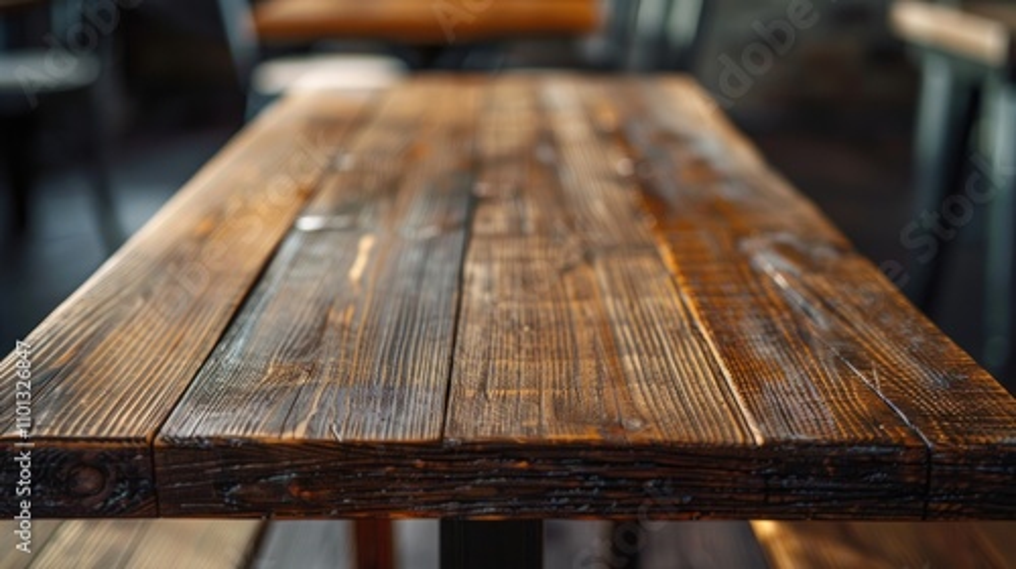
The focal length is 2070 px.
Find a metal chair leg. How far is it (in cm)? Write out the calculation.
Pixel: (937, 169)
Opposite edges: (921, 307), (949, 64)
Span in the image = √((949 − 921)² + (307 − 64)²) = 245 px
Real span ≈ 58.0 cm
Depth = focal length × real span ÷ span in the image = 2070 × 58.0 ÷ 245 = 490.0 cm
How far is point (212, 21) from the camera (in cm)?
572.5
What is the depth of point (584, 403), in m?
1.918
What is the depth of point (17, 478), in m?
1.853
